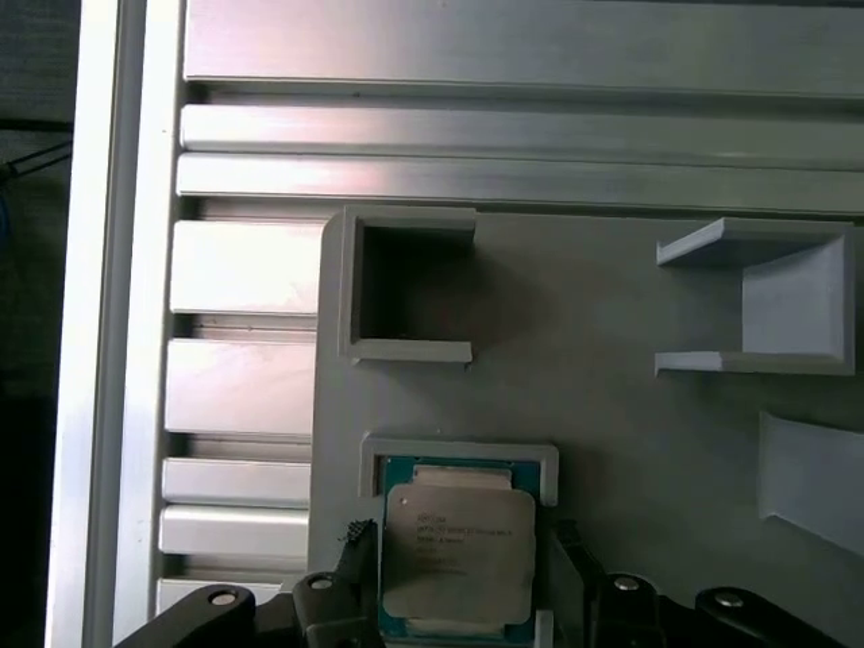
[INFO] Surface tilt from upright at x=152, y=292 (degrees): 90 degrees
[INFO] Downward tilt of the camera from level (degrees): 87 degrees
